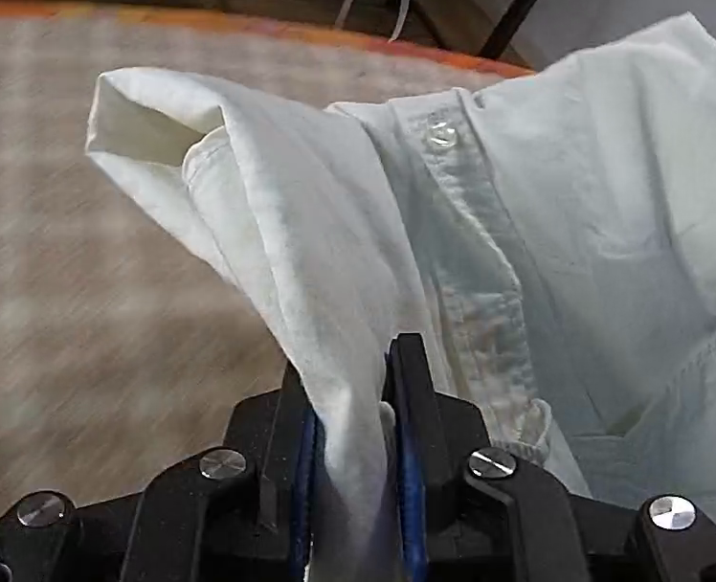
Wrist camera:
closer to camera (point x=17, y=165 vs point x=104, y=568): point x=104, y=568
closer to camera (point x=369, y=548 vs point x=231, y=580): point x=231, y=580
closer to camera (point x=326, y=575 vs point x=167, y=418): point x=326, y=575
